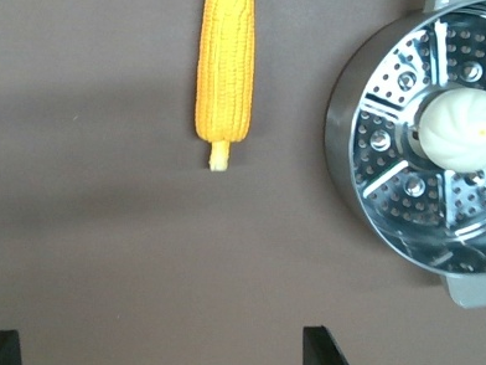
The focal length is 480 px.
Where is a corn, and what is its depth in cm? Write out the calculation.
Location: (226, 60)
Endpoints: (199, 50), (253, 53)
Apparent size = sqrt((253 - 199)**2 + (53 - 50)**2) = 54 px
True size ~ 4.6 cm
Depth = focal length * true size / apparent size = 480 * 4.6 / 54 = 40.9 cm
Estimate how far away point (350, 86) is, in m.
0.417
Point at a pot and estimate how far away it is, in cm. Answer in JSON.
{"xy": [474, 224], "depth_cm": 48.6}
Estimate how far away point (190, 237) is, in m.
0.491
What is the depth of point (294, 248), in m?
0.494
